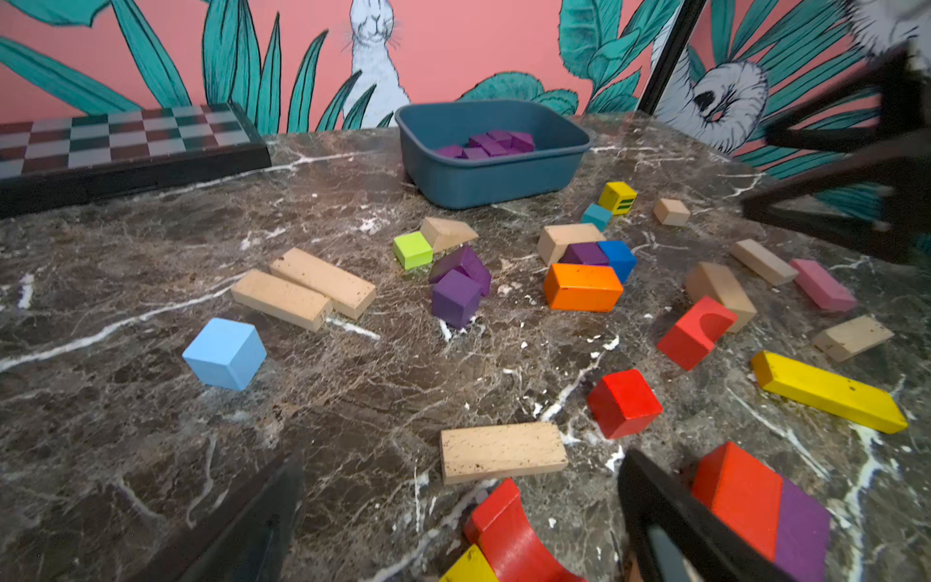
Prompt: Check the distance from my fingertips to the purple wooden brick located at (457, 294). Use inches. Round it. Digits only.
Response: 7

